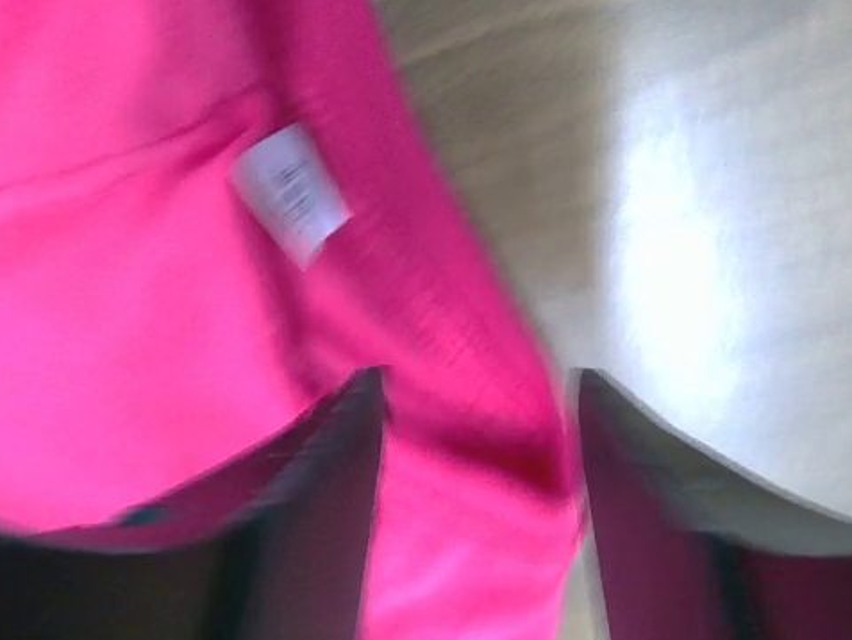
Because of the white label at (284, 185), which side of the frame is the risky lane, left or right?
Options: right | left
left
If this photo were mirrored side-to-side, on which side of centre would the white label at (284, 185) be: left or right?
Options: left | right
right
